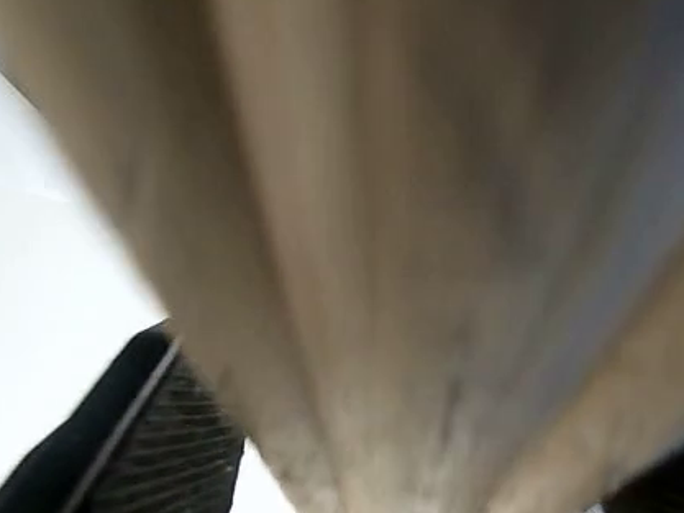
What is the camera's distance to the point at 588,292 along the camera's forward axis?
1.62 inches

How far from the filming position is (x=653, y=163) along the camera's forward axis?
44mm

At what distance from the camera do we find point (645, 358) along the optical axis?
44 millimetres

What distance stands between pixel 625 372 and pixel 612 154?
0.021 metres

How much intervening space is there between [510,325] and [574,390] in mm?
11

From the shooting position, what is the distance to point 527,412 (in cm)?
5.1

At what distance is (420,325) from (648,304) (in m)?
0.021

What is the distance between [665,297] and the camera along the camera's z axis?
4.0 centimetres

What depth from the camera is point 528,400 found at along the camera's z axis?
1.96 inches

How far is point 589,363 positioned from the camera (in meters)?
0.045

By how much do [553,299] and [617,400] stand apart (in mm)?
15

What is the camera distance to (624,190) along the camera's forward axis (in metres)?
0.043

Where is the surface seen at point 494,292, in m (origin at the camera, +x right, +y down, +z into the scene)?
(0.014, 0.003, 0.045)

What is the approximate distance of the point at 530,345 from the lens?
4.6cm

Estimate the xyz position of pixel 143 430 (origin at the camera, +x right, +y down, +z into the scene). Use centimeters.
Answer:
(-2.3, 2.0, 6.1)

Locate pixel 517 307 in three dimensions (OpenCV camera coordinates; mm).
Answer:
(16, 5, 44)
